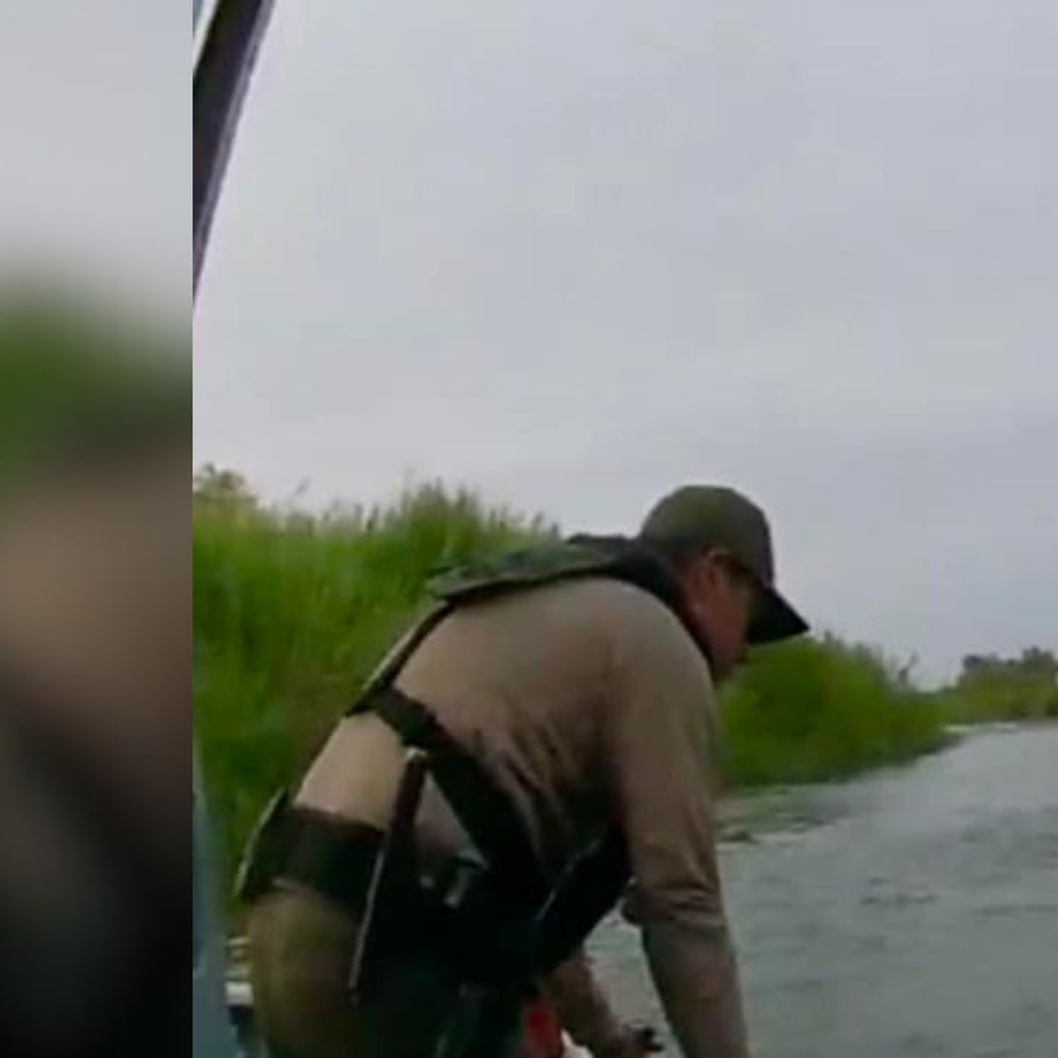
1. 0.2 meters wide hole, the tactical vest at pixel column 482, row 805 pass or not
nope
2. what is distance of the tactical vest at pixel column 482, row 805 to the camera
~3.84 meters
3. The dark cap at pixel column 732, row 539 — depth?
~3.71 meters
